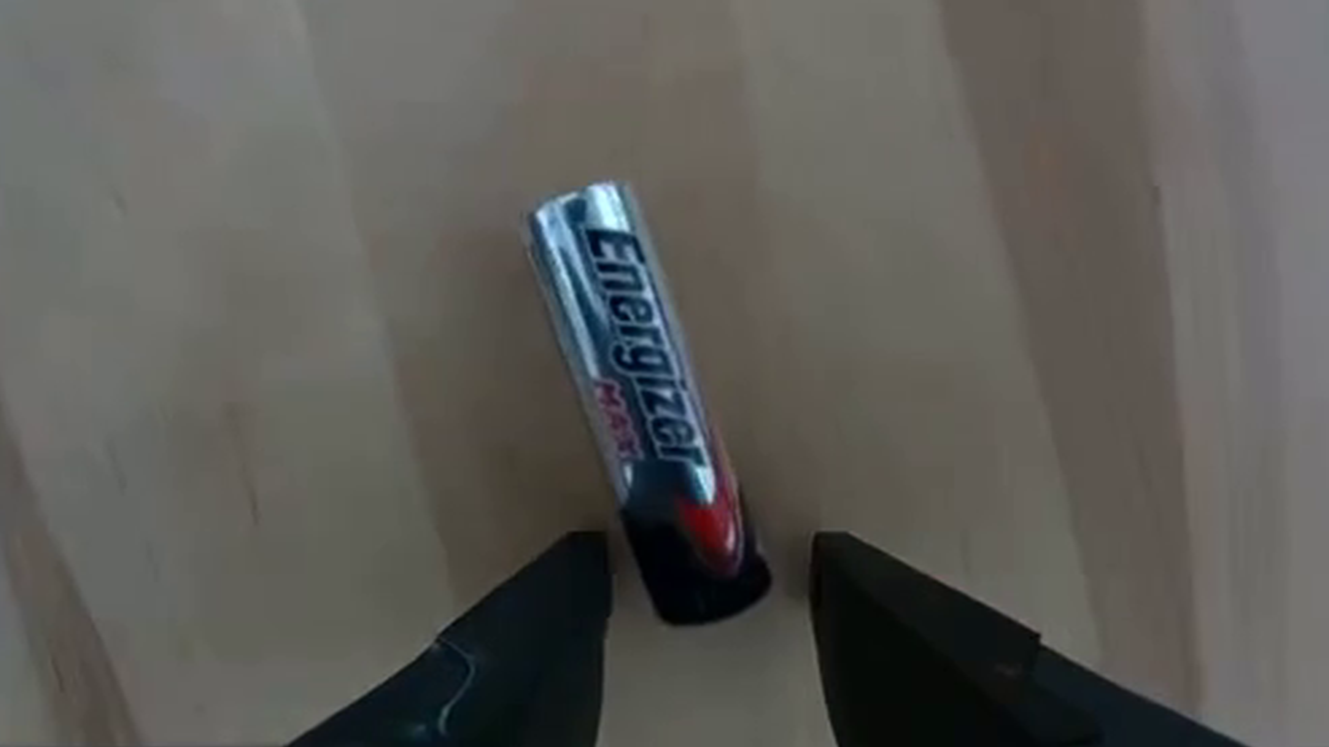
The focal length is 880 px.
The battery at (589,238) is approximately 1.2 centimeters in width.
Tip to tip, the battery at (589,238) measures about 4.9 centimeters.
